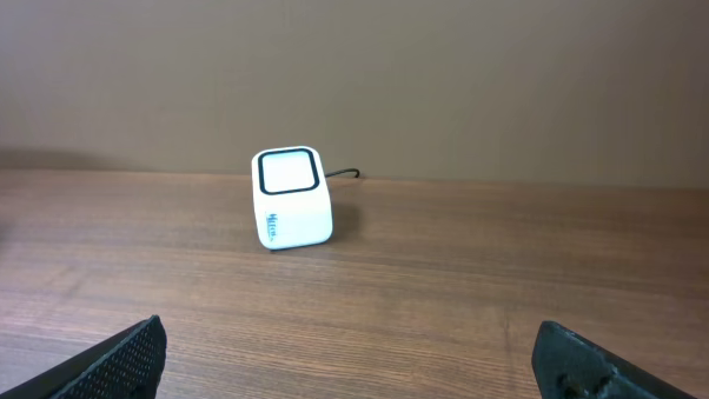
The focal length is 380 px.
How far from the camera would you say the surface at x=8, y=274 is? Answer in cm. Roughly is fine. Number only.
43
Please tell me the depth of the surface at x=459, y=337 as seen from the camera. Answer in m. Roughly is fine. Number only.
0.33
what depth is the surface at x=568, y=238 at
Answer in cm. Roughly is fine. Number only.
46
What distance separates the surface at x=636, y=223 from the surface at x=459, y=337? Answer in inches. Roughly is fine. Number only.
13
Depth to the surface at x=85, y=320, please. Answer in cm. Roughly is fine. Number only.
36
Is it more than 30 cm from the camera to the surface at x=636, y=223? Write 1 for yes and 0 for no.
1
